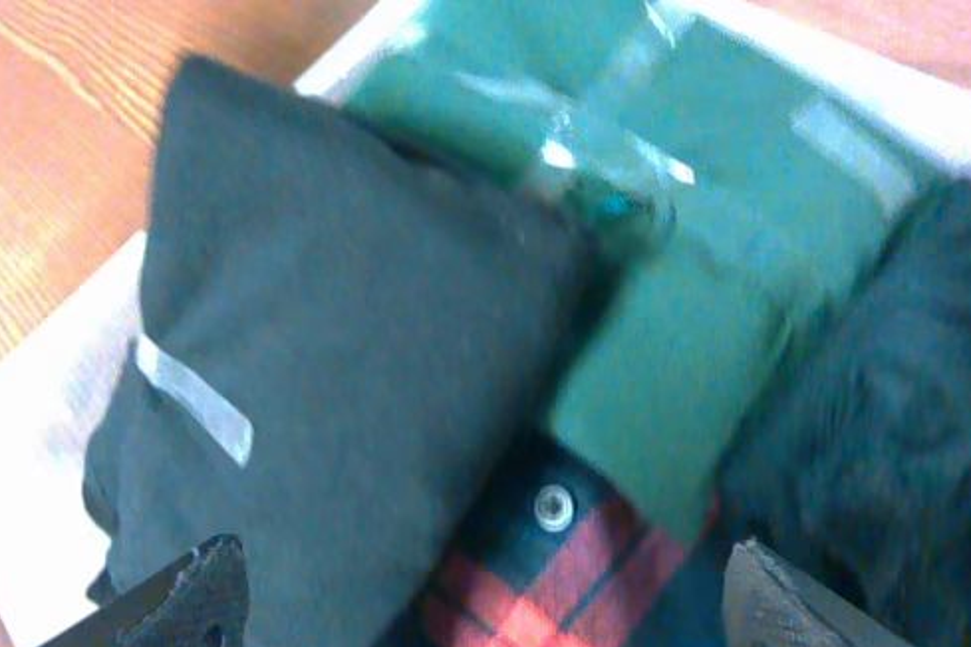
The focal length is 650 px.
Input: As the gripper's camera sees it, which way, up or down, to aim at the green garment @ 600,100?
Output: up
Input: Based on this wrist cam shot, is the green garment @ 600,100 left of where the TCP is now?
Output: no
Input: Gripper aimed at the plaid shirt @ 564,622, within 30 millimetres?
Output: no
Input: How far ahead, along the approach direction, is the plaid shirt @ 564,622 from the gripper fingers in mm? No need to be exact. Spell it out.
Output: fifty-four millimetres
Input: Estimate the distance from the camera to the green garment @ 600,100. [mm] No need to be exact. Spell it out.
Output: one hundred eighty-one millimetres
